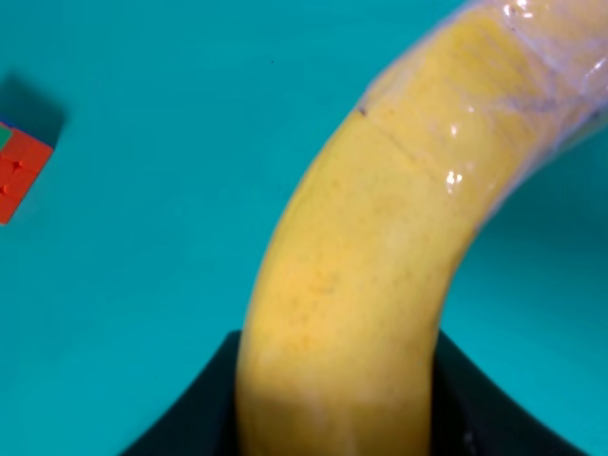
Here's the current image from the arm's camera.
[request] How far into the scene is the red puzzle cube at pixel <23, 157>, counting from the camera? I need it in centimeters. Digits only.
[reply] 32.9
